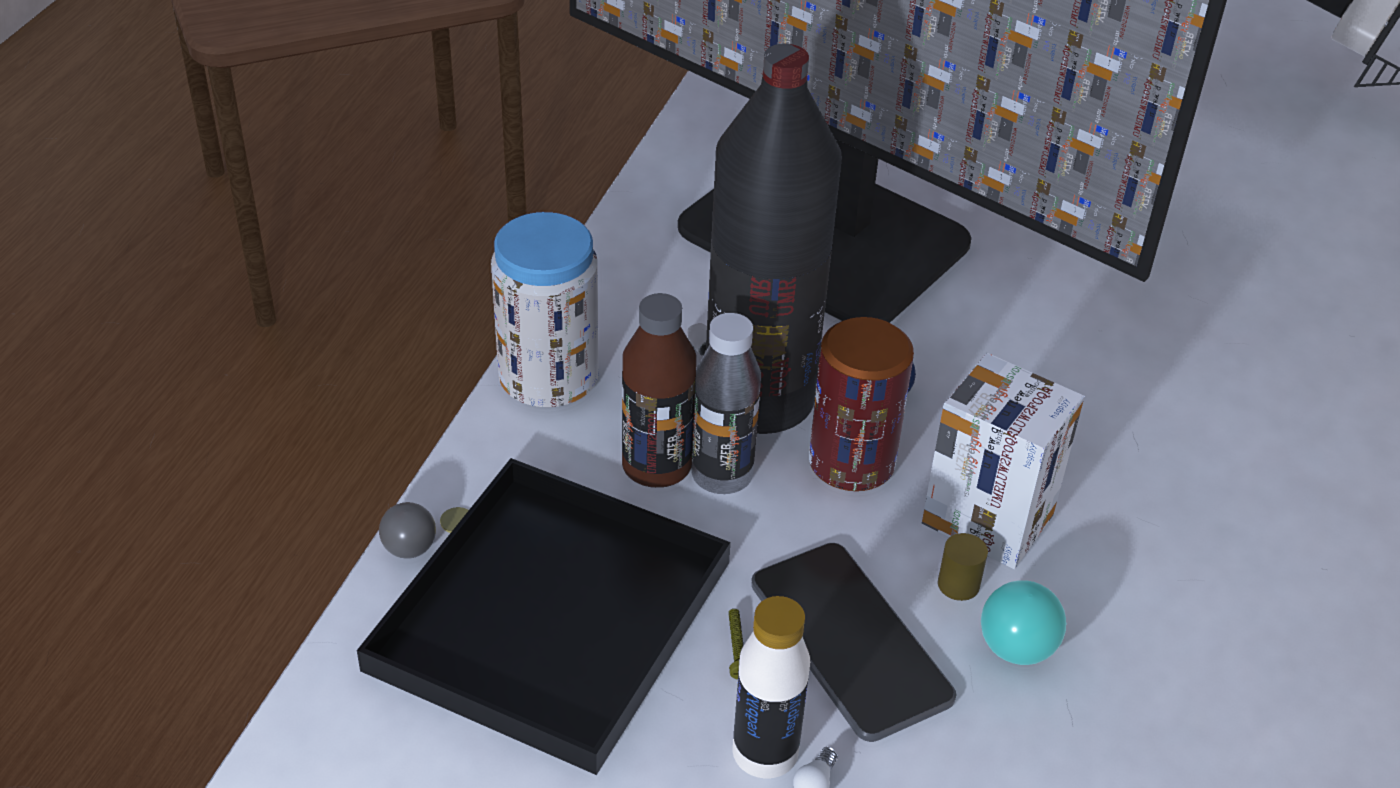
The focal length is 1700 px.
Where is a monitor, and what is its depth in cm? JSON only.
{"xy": [962, 117], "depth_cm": 131.4}
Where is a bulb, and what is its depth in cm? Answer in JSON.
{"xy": [816, 770], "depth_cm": 106.2}
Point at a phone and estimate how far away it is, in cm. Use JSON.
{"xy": [858, 643], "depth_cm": 115.4}
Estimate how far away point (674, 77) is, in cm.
292.7
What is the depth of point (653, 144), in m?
1.58
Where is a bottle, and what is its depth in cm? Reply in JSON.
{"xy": [771, 690], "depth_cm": 101.9}
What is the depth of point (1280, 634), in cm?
118.3
